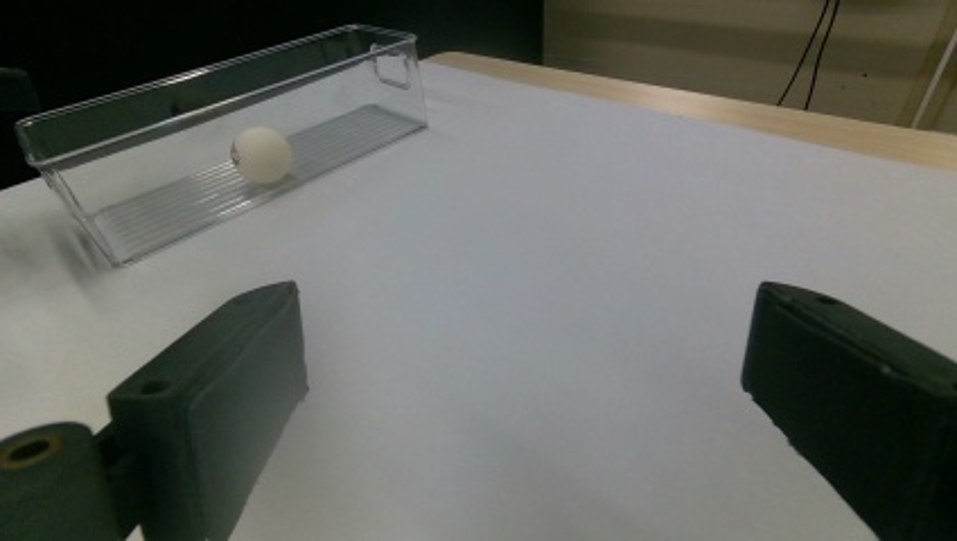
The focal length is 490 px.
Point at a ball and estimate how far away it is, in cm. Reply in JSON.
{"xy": [262, 154], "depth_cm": 32.7}
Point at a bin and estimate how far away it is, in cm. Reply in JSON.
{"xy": [226, 125], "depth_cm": 30.4}
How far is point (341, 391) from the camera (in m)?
0.208
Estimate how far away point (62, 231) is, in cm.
34.7
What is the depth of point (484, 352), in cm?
21.5
